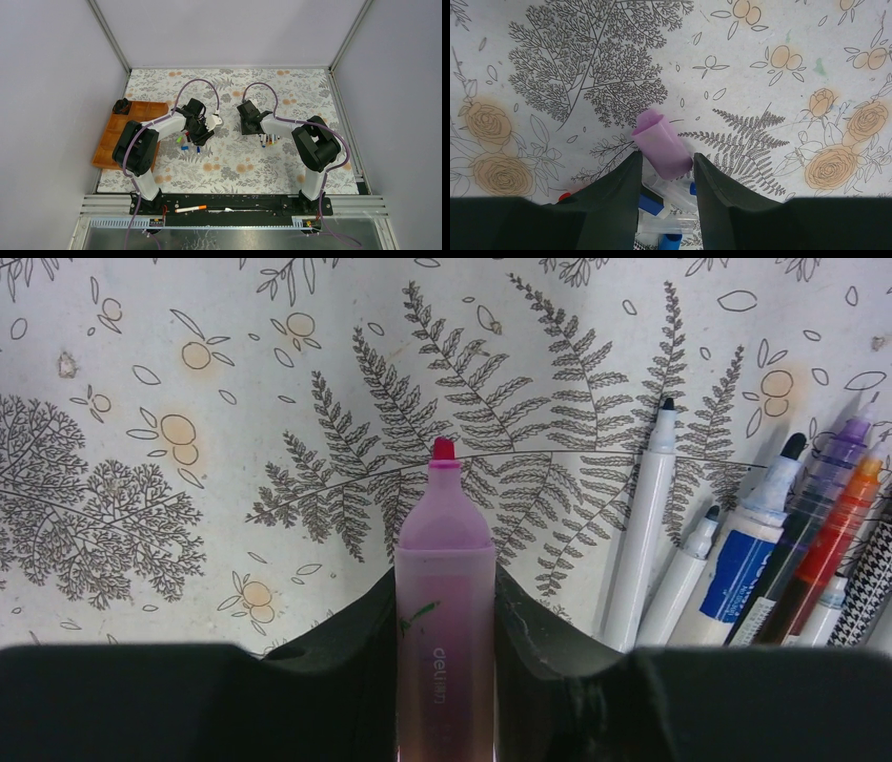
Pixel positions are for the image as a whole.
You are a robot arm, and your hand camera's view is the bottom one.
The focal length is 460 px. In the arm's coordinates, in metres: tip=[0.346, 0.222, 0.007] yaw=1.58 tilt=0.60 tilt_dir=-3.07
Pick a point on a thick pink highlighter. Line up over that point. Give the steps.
Thick pink highlighter: pixel (444, 574)
Going straight down, the gripper lands at: (447, 570)
Offset right in the picture ≈ 0.001 m
Offset up in the picture ≈ 0.015 m
Picture right, in the arm's axes = (cos(yaw), sin(yaw)) = (cos(1.58), sin(1.58)) = (-0.009, 1.000)
Picture up, in the arm's axes = (-sin(yaw), cos(yaw)) = (-1.000, -0.009)
Move = offset right × picture right + offset up × picture up = 0.001 × (-0.009, 1.000) + 0.015 × (-1.000, -0.009) = (-0.015, 0.001) m
New position = tip + move = (0.346, 0.222) + (-0.015, 0.001) = (0.331, 0.223) m
Distance to move = √((-0.015)² + 0.001²) = 0.015 m
Lined up already (within 0.02 m)? 0.015 < 0.02, so yes
